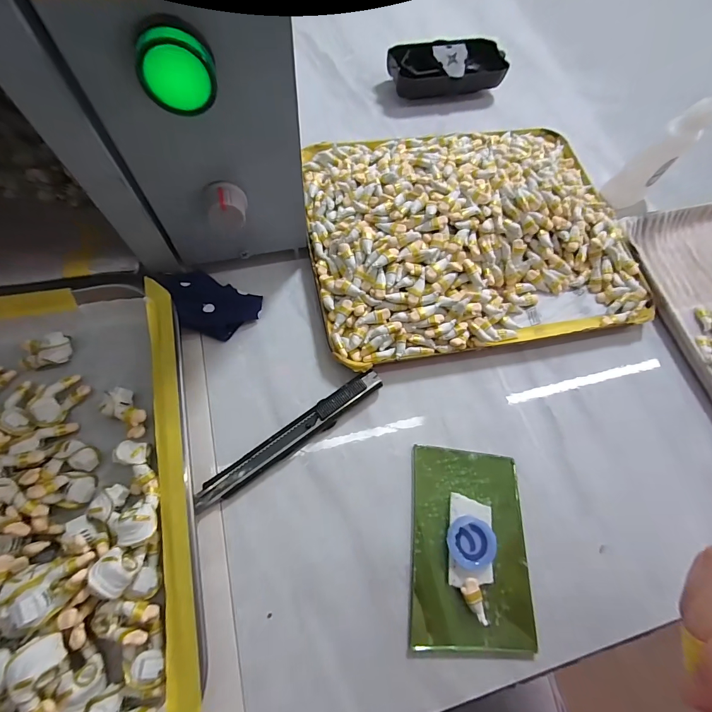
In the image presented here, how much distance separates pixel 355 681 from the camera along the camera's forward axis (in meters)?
0.185

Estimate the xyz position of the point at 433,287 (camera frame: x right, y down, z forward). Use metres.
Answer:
(0.053, -0.046, 0.243)

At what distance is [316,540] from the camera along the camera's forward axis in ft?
0.680

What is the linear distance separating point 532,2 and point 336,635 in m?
0.662

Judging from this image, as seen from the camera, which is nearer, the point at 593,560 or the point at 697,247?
the point at 593,560

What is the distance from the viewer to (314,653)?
0.619 feet

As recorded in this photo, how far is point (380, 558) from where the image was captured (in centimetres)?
20.7

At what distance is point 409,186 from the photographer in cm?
26.3

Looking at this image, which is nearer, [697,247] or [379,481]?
[379,481]

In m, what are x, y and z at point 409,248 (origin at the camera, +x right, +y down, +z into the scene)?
(0.037, -0.075, 0.249)

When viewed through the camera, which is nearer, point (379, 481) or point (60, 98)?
point (60, 98)

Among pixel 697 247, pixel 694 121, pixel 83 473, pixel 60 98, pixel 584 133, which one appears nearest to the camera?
pixel 60 98

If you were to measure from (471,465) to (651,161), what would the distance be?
28.2cm

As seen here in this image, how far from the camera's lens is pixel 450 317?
24.4 centimetres

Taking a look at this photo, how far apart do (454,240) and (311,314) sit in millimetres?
113

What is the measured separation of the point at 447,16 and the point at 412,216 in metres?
0.320

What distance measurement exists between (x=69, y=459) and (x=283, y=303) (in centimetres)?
15.5

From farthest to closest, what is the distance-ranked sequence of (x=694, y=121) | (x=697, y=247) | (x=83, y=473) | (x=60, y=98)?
(x=697, y=247) > (x=694, y=121) > (x=83, y=473) > (x=60, y=98)

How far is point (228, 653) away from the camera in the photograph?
0.186 metres

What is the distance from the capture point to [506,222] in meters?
0.263

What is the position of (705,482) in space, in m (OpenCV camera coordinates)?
(0.229, 0.083, 0.236)

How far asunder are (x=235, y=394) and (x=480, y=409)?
0.536 ft

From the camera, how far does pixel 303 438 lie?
223mm
